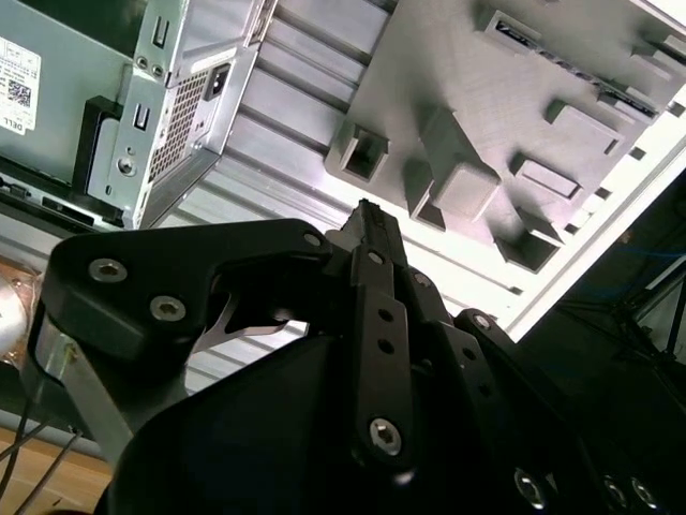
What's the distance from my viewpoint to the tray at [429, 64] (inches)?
12.5 in.

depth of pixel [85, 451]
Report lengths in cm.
Estimated at 86.7 cm.

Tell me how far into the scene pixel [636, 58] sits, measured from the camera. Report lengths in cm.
30.5 cm, roughly.

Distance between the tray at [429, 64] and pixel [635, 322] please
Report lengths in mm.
It comes to 1274 mm.

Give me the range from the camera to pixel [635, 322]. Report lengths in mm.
Somewhere near 1245 mm.

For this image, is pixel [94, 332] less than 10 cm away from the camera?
yep

